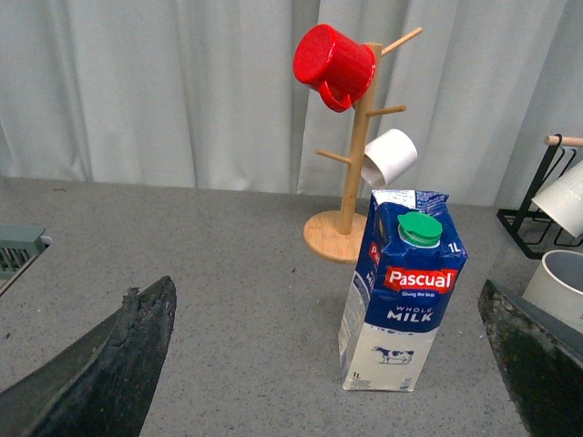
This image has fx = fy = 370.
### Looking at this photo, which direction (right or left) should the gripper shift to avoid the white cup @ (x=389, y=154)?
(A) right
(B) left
B

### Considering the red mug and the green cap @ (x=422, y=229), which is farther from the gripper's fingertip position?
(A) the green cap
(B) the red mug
B

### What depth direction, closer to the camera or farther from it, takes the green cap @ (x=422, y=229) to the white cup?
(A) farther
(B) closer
A

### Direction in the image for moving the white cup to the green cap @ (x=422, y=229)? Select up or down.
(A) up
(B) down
B

